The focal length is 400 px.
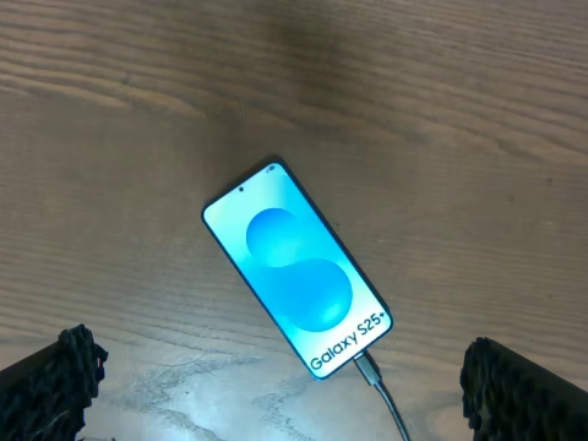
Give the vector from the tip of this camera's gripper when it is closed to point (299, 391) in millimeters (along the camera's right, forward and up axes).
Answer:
(8, 205, -95)

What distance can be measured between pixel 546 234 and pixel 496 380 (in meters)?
0.295

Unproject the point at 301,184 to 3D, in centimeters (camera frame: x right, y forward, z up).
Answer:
(0.6, 31.5, 2.8)

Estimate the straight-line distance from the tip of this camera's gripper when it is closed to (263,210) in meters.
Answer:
0.211

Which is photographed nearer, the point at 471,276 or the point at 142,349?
the point at 142,349

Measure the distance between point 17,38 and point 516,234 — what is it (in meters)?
0.427

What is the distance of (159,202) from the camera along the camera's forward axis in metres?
0.302

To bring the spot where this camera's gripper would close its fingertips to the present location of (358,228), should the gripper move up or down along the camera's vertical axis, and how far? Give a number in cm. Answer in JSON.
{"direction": "up", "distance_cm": 2.8}

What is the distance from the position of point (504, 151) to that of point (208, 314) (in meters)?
0.274

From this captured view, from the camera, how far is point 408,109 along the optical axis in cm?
33.0

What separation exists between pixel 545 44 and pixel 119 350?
0.431 m

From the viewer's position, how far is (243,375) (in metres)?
0.297

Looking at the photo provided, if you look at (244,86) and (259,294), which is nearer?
(259,294)

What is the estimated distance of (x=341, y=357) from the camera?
0.298m

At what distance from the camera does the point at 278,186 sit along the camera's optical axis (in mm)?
303

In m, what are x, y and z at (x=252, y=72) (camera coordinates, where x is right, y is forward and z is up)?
(-0.033, 0.319, 0.119)

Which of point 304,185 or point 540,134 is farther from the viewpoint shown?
point 540,134

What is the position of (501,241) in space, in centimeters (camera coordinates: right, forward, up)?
(16.8, 32.8, -1.7)

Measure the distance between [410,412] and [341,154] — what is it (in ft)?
0.679

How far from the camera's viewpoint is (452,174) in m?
0.328

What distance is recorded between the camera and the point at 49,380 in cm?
8.0

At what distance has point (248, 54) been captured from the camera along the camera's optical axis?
1.049 ft

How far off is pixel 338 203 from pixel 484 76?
0.551ft

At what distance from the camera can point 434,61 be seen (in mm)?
336

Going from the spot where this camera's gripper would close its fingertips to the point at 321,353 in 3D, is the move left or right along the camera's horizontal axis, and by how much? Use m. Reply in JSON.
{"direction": "right", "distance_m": 0.024}
